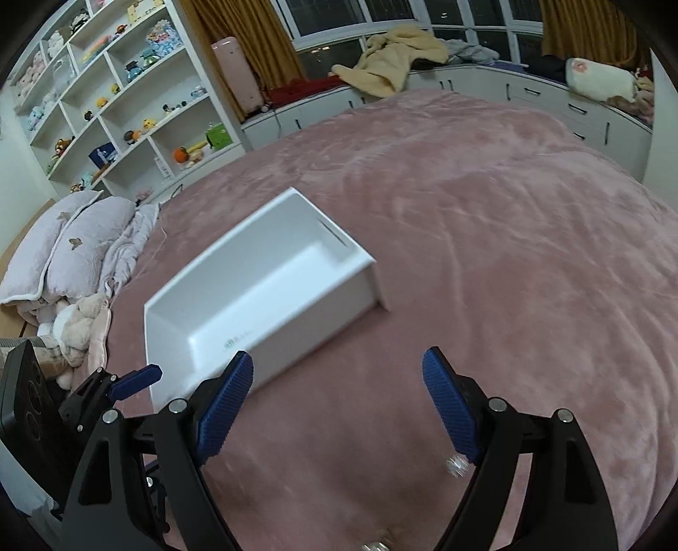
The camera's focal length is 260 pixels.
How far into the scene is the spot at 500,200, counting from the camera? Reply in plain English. The image puts the spot at 500,200 at a depth of 34.2cm.
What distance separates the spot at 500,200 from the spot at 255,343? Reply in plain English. The distance of the spot at 500,200 from the spot at 255,343 is about 39.8cm.
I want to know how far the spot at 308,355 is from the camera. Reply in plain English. The camera sees the spot at 308,355 at a depth of 30.7cm.
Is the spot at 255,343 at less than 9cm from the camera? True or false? false
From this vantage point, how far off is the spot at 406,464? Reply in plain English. Looking through the camera, the spot at 406,464 is about 20.0cm away.
